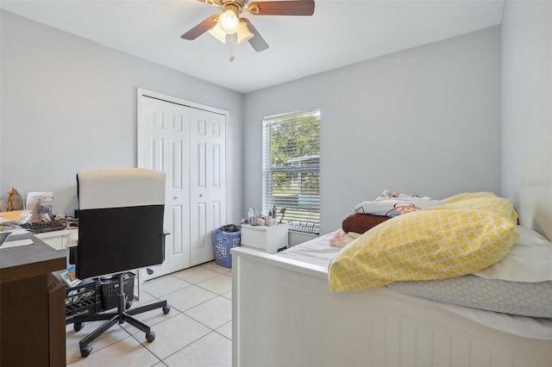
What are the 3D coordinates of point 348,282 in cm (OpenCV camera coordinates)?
(26, 35, 89)

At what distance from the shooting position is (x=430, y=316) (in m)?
0.79

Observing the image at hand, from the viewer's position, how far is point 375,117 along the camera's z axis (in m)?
2.86

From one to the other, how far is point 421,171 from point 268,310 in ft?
7.24

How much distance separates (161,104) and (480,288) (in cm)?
328

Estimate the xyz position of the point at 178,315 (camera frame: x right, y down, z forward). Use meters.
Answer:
(-0.84, 1.14, 2.17)

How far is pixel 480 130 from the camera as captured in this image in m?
2.29

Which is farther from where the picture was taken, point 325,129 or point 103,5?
point 325,129

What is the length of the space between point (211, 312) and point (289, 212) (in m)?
1.77

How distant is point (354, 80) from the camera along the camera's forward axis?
2996 mm

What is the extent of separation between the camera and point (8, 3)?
201 cm

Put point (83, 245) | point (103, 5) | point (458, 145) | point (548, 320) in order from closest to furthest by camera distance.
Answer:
point (548, 320)
point (83, 245)
point (103, 5)
point (458, 145)

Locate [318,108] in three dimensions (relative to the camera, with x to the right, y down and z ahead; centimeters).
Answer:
(56, -99, 329)

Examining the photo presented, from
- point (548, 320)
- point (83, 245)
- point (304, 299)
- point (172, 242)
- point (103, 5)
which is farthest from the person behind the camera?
point (172, 242)

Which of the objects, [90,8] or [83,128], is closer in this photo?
[90,8]

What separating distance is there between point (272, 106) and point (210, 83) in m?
0.93

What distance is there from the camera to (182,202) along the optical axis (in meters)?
3.24

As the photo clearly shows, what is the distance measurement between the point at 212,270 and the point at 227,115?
2.22m

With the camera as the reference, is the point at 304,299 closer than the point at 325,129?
Yes

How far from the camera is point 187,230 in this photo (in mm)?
3301

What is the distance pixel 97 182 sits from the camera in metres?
1.63

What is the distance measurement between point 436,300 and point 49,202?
113 inches

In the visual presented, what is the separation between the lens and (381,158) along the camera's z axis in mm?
2818
